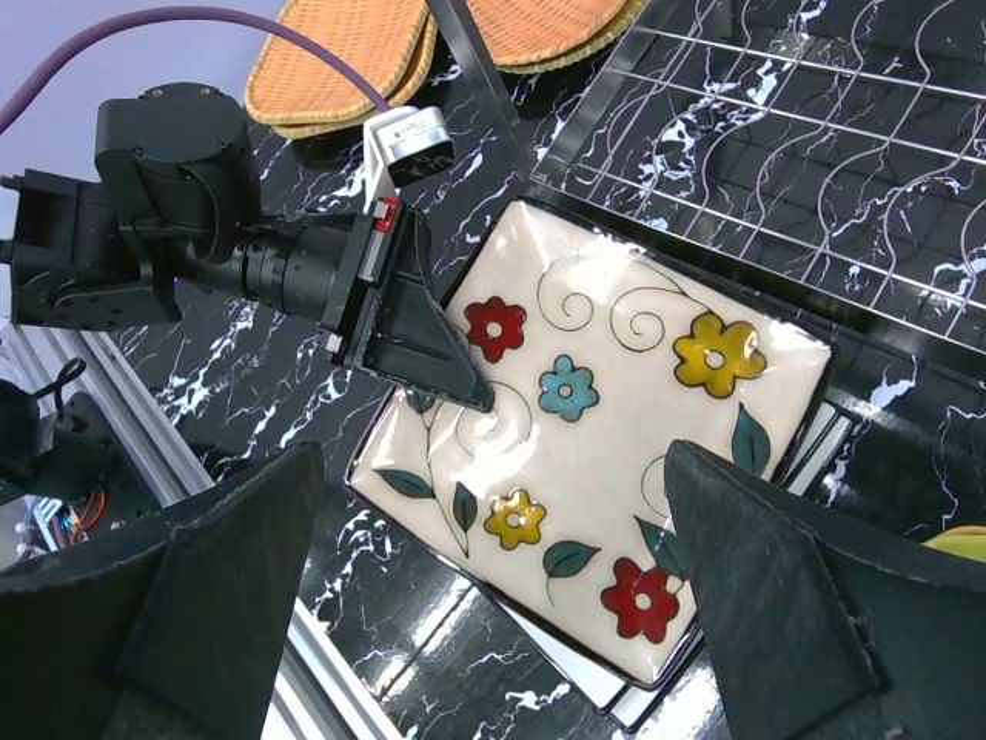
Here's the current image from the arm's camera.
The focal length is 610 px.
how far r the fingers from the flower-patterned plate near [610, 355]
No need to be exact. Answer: 9 inches
